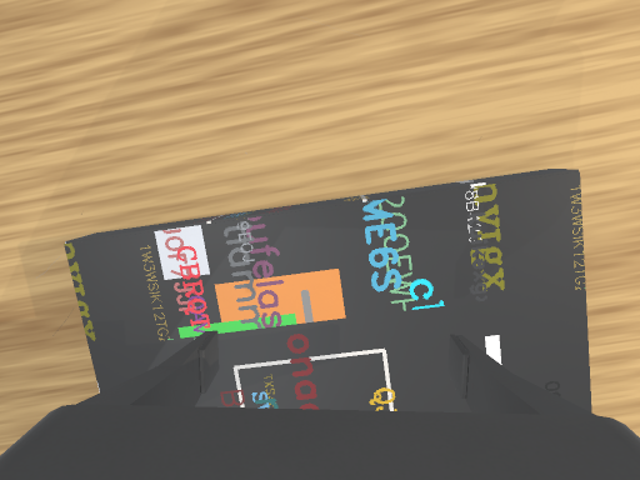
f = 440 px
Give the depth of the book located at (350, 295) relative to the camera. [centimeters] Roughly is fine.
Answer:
19 cm.
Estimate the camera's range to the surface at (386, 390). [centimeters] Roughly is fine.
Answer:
20 cm.
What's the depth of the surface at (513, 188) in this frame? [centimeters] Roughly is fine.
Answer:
18 cm.
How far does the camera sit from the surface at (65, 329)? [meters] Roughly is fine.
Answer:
0.23 m.
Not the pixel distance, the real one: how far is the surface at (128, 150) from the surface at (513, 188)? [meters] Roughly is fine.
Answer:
0.17 m.
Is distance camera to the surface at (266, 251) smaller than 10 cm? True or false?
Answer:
False.
